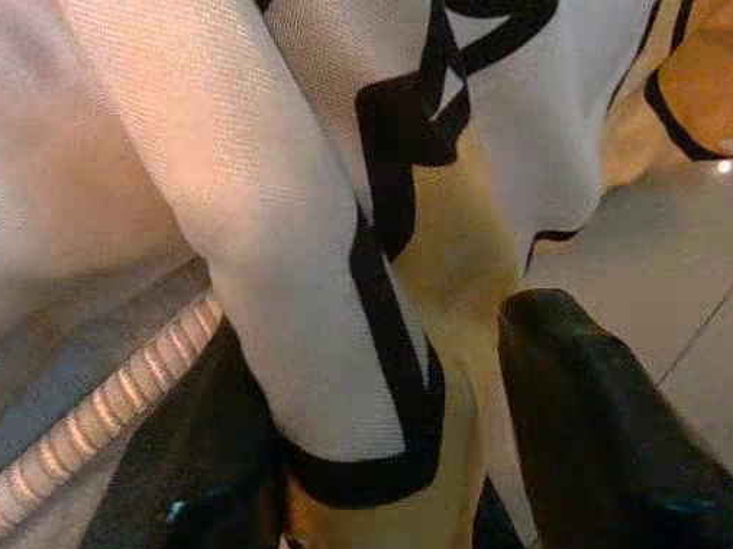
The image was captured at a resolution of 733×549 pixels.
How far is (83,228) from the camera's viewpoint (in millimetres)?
73

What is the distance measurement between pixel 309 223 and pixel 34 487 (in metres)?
0.07

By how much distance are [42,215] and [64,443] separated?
1.56 inches

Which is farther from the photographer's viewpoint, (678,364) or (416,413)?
(678,364)

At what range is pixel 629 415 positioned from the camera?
0.215 ft

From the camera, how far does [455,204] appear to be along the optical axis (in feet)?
0.32

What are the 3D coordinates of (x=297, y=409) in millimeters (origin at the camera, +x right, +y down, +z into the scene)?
(-8, 15, 67)

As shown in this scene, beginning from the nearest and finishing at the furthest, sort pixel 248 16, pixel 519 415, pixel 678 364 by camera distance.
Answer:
1. pixel 248 16
2. pixel 519 415
3. pixel 678 364

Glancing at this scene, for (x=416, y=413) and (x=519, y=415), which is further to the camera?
(x=519, y=415)

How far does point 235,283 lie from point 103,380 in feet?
0.14

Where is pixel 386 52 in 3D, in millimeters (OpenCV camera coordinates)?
(2, -29, 75)

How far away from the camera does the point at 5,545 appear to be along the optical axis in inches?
3.70

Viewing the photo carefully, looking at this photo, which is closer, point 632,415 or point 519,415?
point 632,415

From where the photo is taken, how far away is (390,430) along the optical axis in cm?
7.0

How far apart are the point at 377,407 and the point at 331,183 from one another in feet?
0.09

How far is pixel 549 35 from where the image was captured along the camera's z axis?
0.10 meters

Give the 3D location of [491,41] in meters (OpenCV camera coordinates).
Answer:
(0.021, -0.039, 0.099)

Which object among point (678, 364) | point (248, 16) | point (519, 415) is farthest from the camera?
point (678, 364)

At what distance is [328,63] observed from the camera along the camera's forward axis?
2.85 inches

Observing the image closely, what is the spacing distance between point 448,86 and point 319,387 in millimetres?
49

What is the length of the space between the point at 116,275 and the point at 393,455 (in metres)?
0.04

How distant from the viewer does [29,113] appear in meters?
0.07

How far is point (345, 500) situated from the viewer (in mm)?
71
